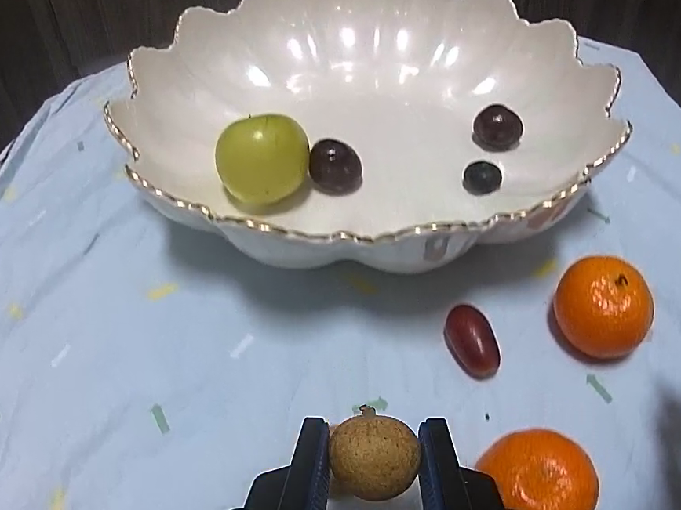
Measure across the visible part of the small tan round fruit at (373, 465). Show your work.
Actual size ≈ 2.1 cm
Edges: (371, 500), (377, 413)
Size in the image = √((377 - 371)² + (500 - 413)²) = 87 px
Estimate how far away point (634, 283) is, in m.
0.186
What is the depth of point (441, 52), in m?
0.313
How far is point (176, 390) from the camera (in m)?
0.195
